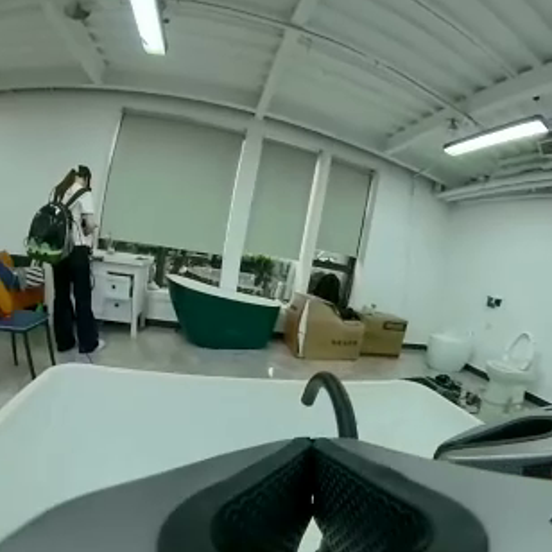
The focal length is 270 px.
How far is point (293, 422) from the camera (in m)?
0.952
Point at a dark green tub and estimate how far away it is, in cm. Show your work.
Location: (221, 310)
Opposite edges: (172, 306), (273, 332)
Span in the image = √((273 - 172)² + (332 - 306)²) = 104 px
True span ≈ 105.4 cm
Distance from the camera = focal length × true span / span in the image = 270 × 105.4 / 104 = 273.6 cm
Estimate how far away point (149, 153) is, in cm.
259.6
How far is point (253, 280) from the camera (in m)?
3.379
